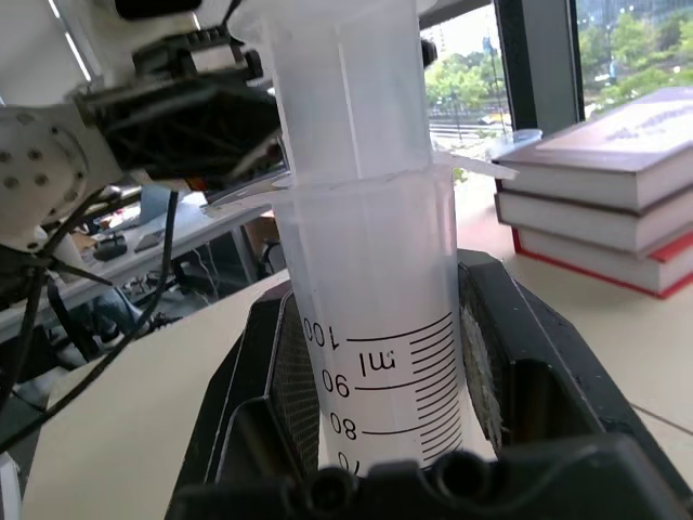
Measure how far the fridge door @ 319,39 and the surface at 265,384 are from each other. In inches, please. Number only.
Not found
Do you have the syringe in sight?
Yes
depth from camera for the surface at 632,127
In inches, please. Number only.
16.8
